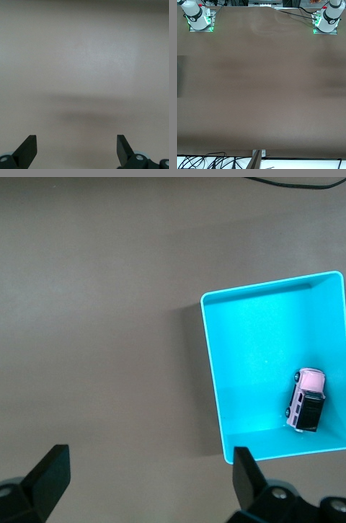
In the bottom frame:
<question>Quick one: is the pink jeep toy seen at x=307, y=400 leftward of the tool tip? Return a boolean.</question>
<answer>false</answer>
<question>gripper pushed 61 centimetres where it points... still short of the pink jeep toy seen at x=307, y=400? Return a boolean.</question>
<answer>false</answer>
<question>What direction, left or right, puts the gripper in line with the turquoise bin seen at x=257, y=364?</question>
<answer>Right for the turquoise bin seen at x=257, y=364.</answer>
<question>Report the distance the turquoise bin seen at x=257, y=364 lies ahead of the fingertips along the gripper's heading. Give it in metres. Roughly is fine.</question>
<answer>Still 0.38 metres.</answer>
